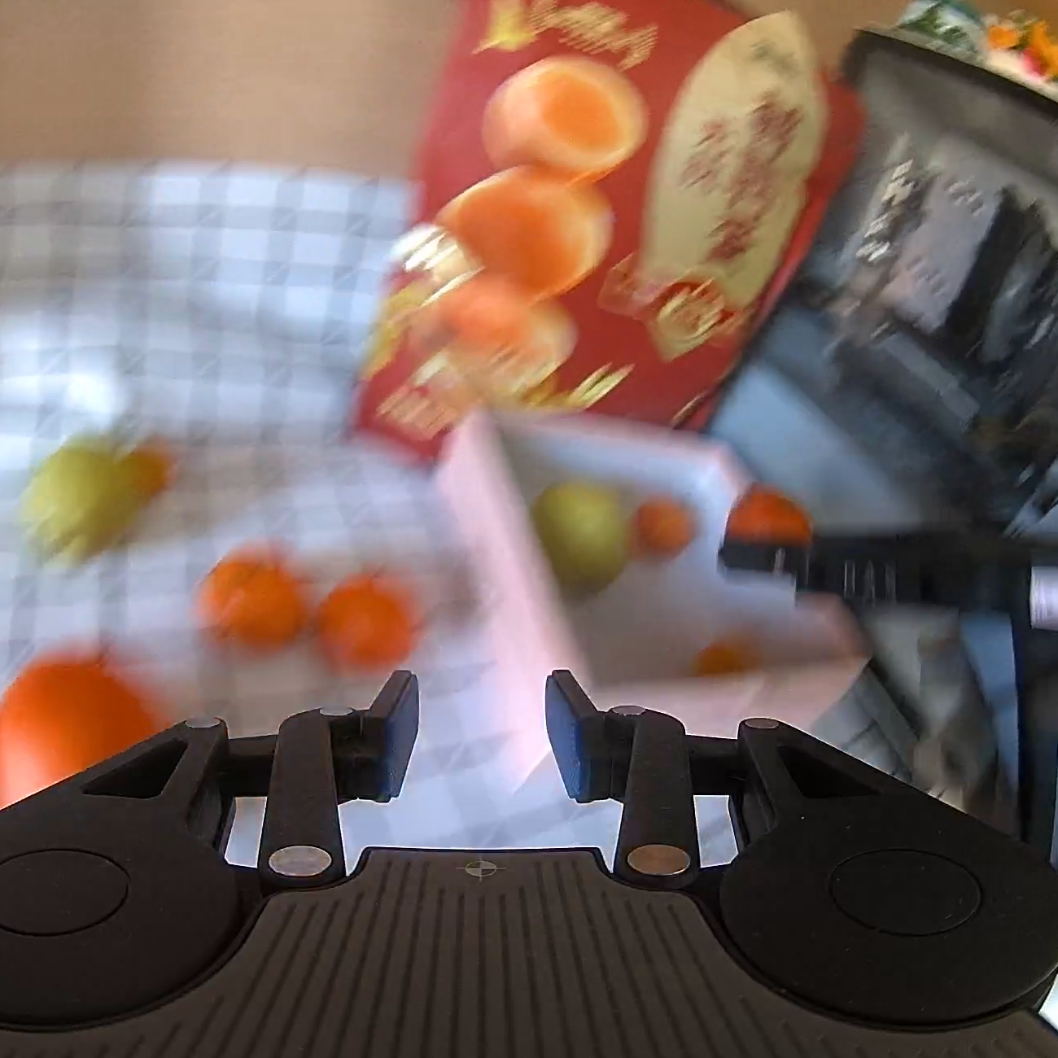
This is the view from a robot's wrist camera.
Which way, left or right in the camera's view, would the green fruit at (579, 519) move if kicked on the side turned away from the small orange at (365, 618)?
left
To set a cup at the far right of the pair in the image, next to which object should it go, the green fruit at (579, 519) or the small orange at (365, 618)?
the green fruit
